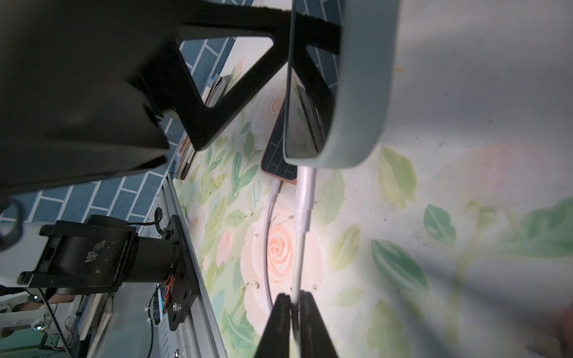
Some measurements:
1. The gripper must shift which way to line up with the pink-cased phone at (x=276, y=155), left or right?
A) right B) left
B
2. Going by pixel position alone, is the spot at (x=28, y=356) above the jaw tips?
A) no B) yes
A
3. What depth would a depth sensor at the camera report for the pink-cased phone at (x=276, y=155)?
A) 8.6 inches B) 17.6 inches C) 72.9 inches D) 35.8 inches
A
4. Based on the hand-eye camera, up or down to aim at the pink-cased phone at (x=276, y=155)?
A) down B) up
B
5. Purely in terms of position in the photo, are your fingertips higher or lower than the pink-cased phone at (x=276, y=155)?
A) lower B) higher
A
